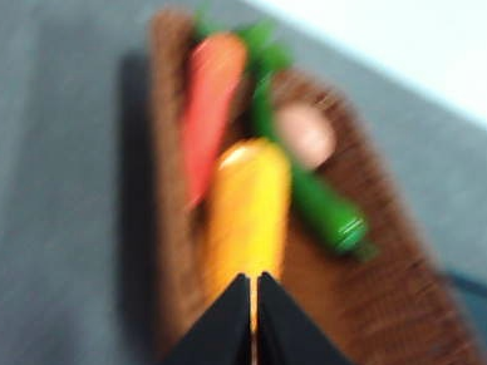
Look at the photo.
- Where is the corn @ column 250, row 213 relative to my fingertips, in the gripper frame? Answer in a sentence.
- Using the gripper's own axes, the move from the fingertips to the corn @ column 250, row 213 is 0.3 centimeters left, 6.8 centimeters down and 17.0 centimeters forward.
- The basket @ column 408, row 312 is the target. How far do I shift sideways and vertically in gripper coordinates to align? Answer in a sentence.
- In the end effector's frame, pointing the fingers straight at the basket @ column 408, row 312 calls for a shift of 9.4 centimeters right and 14.6 centimeters down.
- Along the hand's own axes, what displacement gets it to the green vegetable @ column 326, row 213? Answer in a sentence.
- The fingertips will meet the green vegetable @ column 326, row 213 after a gripper-frame move of 4.9 centimeters right, 10.7 centimeters down and 24.8 centimeters forward.
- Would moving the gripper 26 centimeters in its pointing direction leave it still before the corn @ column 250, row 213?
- No
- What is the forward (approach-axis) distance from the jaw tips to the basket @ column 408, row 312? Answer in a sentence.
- The remaining forward travel before the fingers are even with the basket @ column 408, row 312 is 19.0 centimeters.
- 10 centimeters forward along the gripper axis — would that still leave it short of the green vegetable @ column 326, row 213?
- Yes
